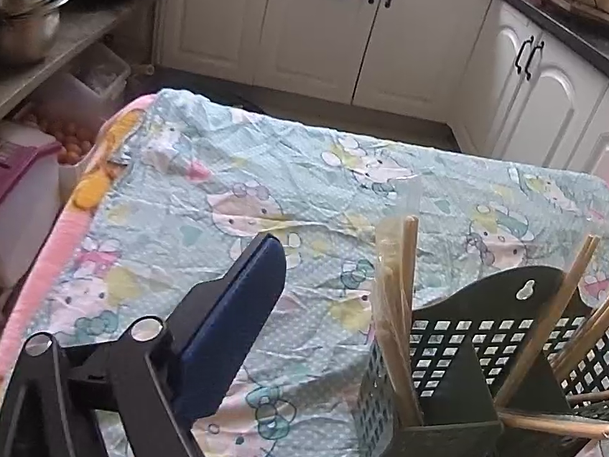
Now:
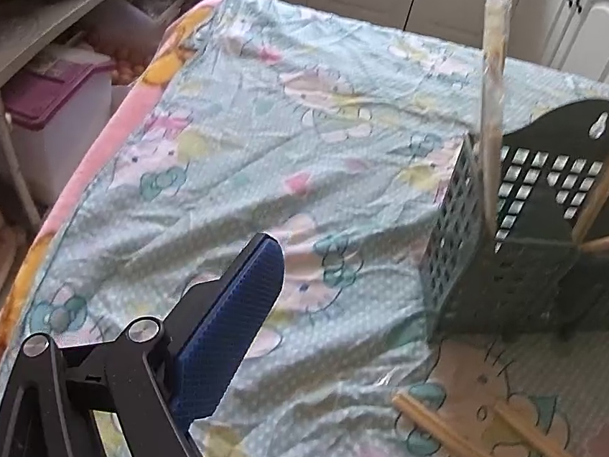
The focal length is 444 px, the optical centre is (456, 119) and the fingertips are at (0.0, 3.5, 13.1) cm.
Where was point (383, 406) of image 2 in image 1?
out of view
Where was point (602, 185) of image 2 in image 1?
[532, 342]
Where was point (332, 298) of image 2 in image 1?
[268, 450]
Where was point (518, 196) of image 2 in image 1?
[443, 357]
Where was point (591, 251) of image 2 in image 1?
[515, 427]
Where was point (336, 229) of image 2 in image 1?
[267, 378]
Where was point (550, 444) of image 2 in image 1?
out of view
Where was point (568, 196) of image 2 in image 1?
[497, 350]
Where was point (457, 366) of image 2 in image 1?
out of view
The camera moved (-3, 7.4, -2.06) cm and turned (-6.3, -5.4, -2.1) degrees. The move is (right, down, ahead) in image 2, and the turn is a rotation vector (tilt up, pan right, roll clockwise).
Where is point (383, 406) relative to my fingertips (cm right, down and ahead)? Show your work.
Match in image 1: out of view, so can't triangulate
Estimated depth ~ 21.9 cm
Right of the camera ~ -4.3 cm
Down from the camera ~ 16.9 cm
Offset = (right, down, depth) - fingertips = (-4.3, 16.9, 21.9) - (0.0, 3.5, 13.1) = (-4.3, 13.4, 8.8) cm
Between the fingers? no
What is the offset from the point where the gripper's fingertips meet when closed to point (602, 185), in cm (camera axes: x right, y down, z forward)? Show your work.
Match in image 1: (532, 342)
Lens distortion: too large to triangulate
Estimated depth ~ 29.1 cm
Right of the camera ~ 10.0 cm
Down from the camera ~ 4.5 cm
Offset = (right, down, depth) - fingertips = (10.0, 4.5, 29.1) - (0.0, 3.5, 13.1) = (10.0, 1.0, 16.0) cm
Between the fingers? no
